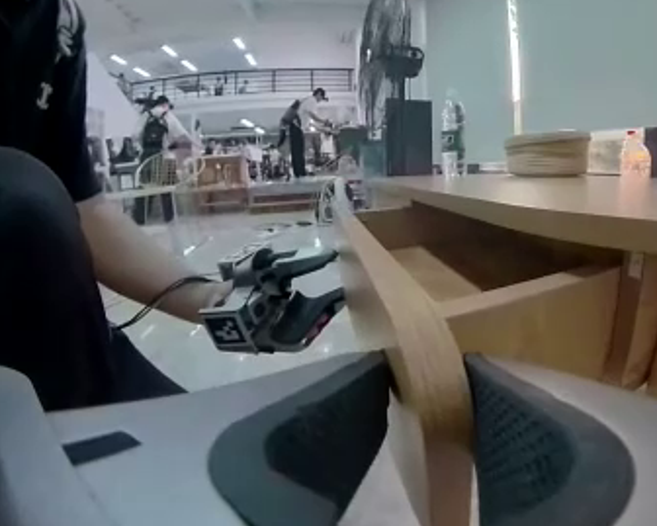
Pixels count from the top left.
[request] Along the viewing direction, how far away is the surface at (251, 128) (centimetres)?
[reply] 525 centimetres
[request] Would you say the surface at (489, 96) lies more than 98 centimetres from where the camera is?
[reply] Yes
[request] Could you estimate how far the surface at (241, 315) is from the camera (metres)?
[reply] 0.36 metres
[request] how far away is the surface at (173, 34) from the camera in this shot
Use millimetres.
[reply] 4171 millimetres
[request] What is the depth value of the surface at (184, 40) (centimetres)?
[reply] 428 centimetres
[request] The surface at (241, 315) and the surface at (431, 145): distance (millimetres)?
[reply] 2598 millimetres
